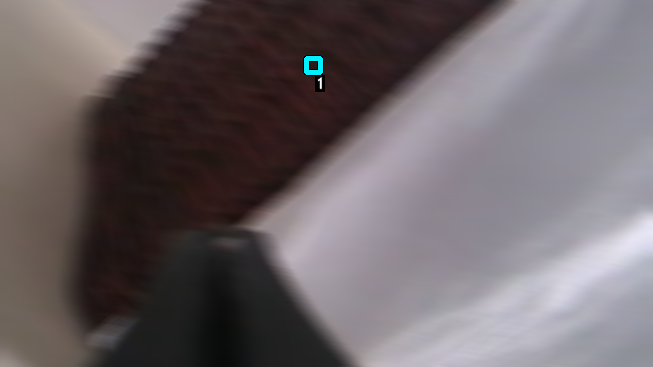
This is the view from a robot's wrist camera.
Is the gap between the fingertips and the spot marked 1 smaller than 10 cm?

no

